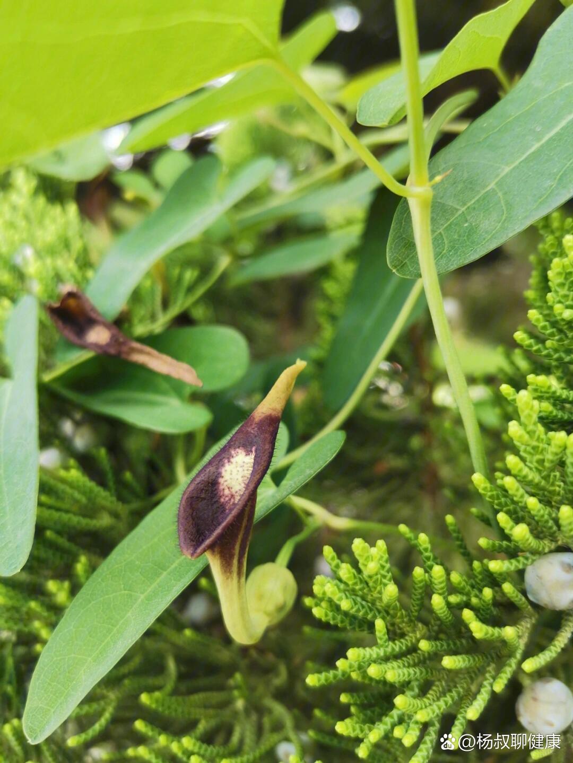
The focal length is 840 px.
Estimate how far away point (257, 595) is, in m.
0.109
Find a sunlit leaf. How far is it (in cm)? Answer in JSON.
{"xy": [133, 599], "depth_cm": 10.3}
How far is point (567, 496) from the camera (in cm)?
10.4
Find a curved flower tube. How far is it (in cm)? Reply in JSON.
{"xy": [235, 511], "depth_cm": 9.4}
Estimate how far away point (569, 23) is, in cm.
11.2
